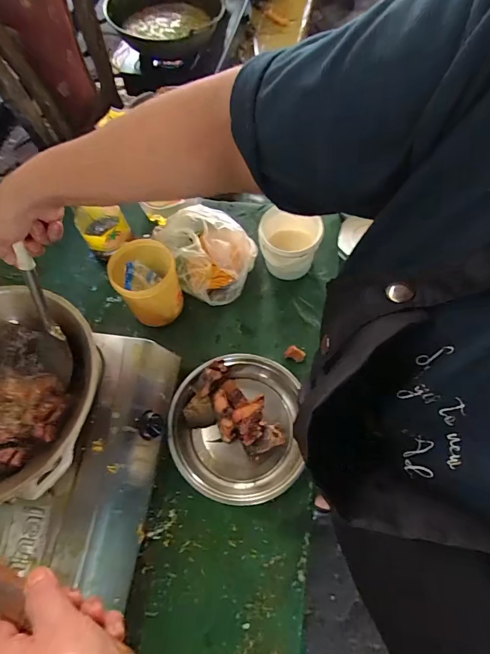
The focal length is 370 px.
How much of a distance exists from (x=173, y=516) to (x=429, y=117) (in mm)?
651

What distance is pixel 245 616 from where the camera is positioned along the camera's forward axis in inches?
22.79

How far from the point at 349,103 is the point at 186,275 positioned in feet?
1.997

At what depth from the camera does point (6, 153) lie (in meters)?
1.764

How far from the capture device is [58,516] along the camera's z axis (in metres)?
0.541

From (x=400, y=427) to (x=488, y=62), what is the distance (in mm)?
188

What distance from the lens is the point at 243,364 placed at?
71.7cm

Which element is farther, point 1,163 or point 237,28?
point 1,163

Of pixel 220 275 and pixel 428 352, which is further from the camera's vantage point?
pixel 220 275

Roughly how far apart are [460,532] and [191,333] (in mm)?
660

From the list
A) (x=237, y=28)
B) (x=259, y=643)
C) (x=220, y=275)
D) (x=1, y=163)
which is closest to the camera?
(x=259, y=643)

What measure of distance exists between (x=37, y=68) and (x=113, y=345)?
31.23 inches

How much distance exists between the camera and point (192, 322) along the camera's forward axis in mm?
781

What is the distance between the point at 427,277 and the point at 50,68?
1182 millimetres

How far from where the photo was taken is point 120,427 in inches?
22.86

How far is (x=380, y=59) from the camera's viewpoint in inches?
7.28

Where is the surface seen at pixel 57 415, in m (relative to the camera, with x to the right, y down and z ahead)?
(-0.276, 0.130, 0.534)

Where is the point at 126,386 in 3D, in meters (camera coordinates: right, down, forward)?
(-0.203, 0.100, 0.619)

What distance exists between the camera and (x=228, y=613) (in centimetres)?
58.0

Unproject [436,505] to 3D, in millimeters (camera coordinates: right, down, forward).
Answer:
(89, 83, 177)

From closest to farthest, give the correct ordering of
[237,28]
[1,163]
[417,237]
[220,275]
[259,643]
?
1. [417,237]
2. [259,643]
3. [220,275]
4. [237,28]
5. [1,163]

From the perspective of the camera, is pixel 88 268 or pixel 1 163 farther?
pixel 1 163

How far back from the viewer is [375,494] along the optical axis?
0.607 feet
